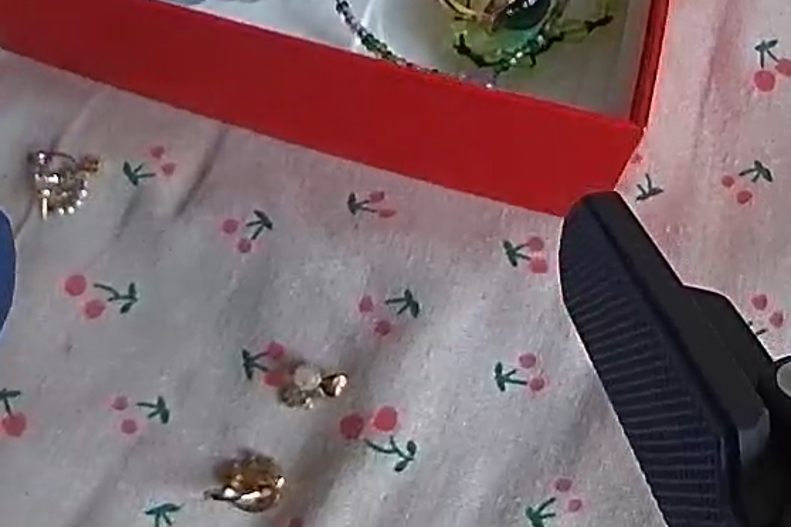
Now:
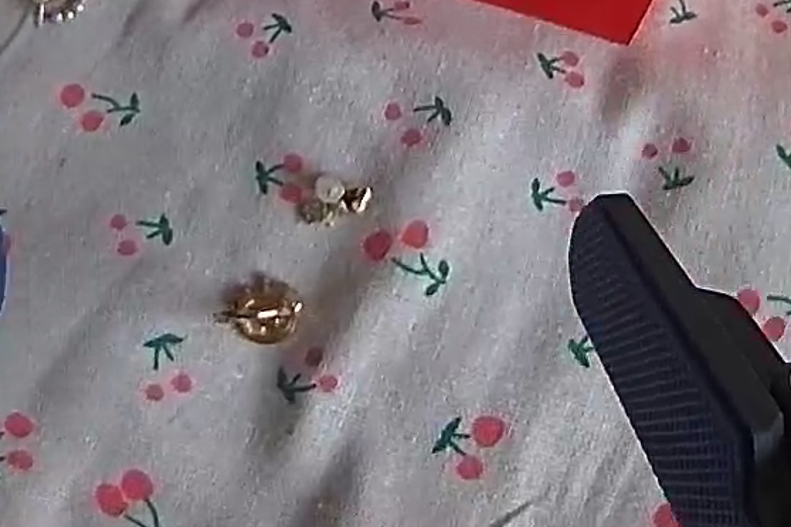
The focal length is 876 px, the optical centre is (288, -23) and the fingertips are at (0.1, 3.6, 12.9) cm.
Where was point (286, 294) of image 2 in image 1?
[271, 469]
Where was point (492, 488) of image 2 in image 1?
out of view
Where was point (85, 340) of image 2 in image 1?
[95, 508]
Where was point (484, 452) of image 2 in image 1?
out of view
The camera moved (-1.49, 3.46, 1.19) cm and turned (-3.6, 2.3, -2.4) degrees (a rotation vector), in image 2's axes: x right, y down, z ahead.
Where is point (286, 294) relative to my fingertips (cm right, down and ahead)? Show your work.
Same point in image 1: (271, 469)
Lens distortion: too large to triangulate
Depth by eye ≈ 16.7 cm
Right of the camera ≈ 0.0 cm
Down from the camera ≈ 6.3 cm
From the fingertips = (right, down, depth) - fingertips = (0.0, 6.3, 16.7) - (0.1, 3.6, 12.9) = (-0.1, 2.7, 3.8) cm
If I closed now, would that point be between the fingertips? no
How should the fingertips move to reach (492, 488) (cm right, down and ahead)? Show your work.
Same point in image 1: out of view, so can't triangulate
Depth by eye ≈ 13.9 cm
Right of the camera ≈ 3.8 cm
Down from the camera ≈ 9.4 cm
From the fingertips = (right, down, depth) - fingertips = (3.8, 9.4, 13.9) - (0.1, 3.6, 12.9) = (3.7, 5.8, 1.0) cm
If I closed now, would that point be between the fingertips? no
